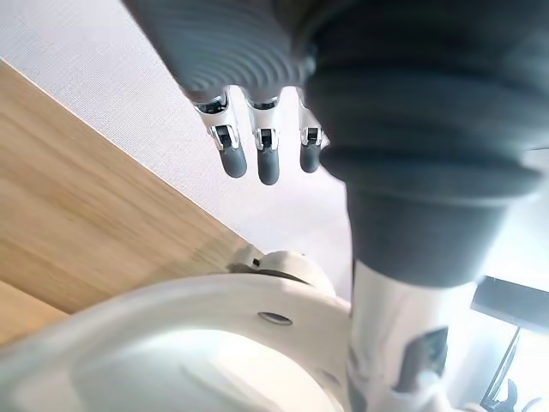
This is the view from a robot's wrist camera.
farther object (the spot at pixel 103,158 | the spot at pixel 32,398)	spot at pixel 103,158
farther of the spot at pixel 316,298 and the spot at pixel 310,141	spot at pixel 310,141
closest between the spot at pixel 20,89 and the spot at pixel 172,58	spot at pixel 172,58
